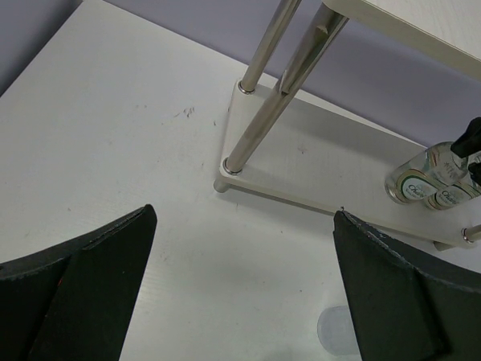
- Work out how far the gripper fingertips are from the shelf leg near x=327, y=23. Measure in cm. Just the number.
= 18.0
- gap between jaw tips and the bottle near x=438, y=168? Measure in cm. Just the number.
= 41.8
